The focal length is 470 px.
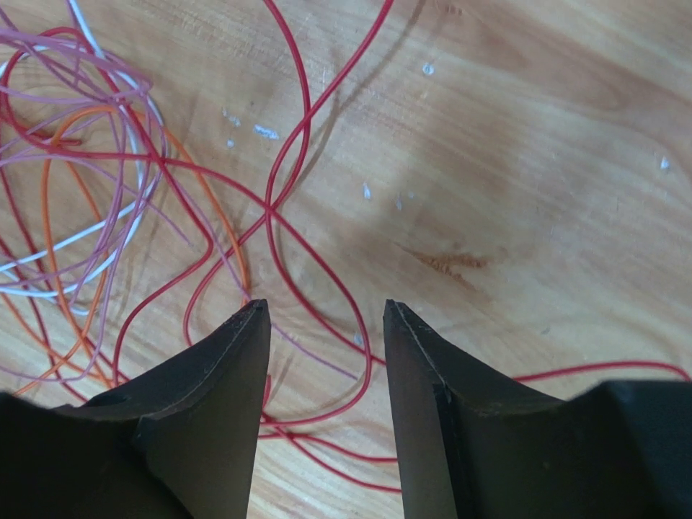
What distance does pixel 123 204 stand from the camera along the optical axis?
0.568 ft

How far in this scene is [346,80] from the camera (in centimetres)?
13.9

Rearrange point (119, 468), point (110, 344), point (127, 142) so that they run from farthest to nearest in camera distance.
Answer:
point (110, 344)
point (127, 142)
point (119, 468)

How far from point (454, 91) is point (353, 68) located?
0.099 ft

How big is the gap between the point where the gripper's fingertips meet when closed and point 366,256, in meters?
0.02

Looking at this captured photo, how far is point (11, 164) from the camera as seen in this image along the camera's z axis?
0.585 ft

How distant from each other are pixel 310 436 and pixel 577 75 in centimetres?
16.0

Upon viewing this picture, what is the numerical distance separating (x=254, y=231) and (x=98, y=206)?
66mm

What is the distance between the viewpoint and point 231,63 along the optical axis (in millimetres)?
144

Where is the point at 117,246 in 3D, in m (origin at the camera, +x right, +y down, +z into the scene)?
(-0.091, -0.005, 0.181)

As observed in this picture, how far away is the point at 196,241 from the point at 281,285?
36 mm

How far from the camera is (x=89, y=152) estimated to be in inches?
6.62

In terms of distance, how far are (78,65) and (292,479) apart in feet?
0.61

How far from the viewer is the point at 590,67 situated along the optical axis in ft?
0.41

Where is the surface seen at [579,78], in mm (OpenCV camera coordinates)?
(62, -48, 126)

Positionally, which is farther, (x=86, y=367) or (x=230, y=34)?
(x=86, y=367)

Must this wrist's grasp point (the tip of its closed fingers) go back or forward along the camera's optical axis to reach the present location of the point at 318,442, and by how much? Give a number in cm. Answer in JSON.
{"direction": "forward", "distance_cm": 4.3}

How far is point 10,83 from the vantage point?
0.17 metres

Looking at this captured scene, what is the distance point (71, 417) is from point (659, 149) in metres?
0.15

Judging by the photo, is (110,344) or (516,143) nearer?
(516,143)

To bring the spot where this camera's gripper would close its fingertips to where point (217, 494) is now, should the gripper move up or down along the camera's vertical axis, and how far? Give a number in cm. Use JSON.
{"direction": "down", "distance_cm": 2.5}

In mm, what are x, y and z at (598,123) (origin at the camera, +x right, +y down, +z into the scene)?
(69, -37, 129)

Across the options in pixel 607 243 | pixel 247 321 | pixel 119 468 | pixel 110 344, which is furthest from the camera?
pixel 110 344

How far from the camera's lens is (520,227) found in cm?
14.3

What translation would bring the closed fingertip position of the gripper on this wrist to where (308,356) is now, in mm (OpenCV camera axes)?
(-7, 21, 30)

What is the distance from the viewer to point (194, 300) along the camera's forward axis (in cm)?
18.2

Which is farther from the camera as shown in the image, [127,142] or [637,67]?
[127,142]
